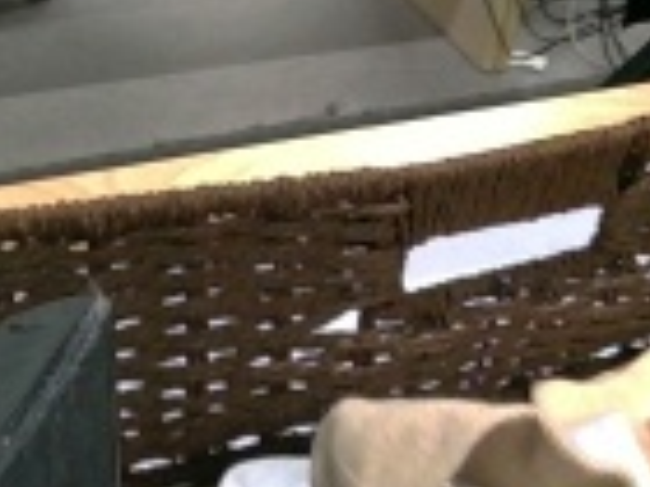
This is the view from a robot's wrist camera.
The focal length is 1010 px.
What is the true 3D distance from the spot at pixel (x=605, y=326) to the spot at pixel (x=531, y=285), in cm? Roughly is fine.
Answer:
4 cm.
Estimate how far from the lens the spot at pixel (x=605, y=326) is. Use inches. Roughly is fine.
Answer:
15 in.
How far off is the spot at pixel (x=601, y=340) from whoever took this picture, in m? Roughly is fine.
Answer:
0.37 m.
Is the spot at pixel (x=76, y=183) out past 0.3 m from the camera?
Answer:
Yes.
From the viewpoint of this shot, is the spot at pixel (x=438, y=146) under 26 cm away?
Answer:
No.
